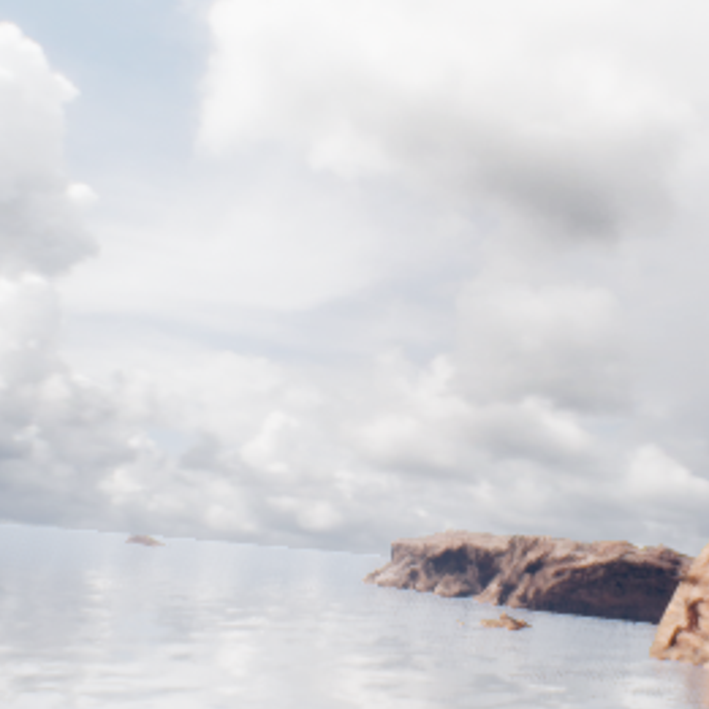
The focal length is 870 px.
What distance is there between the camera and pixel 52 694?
2562 inches

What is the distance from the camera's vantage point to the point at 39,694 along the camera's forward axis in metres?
64.8

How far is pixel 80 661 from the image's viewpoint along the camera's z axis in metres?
79.5

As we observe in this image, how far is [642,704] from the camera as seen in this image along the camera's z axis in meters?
79.5

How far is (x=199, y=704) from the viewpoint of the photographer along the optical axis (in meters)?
65.2
